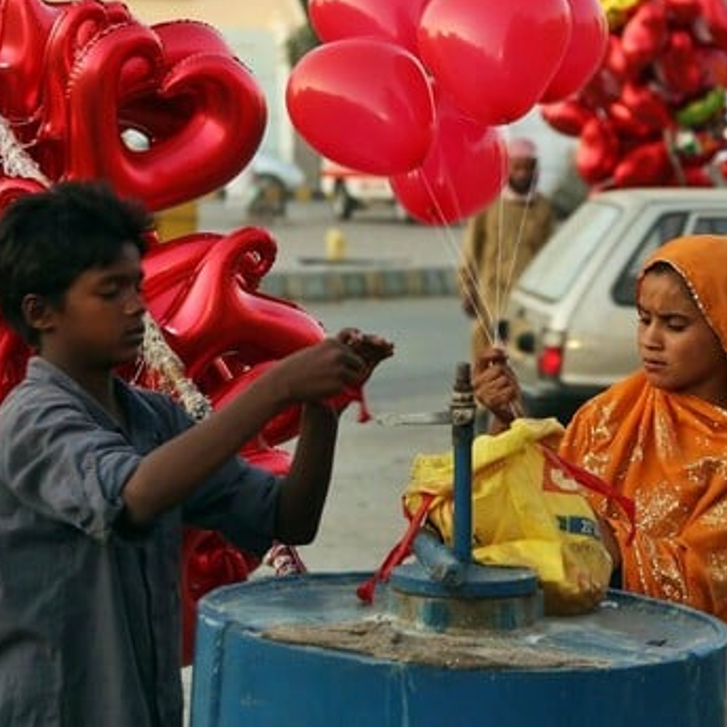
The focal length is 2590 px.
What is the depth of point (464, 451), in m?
3.344
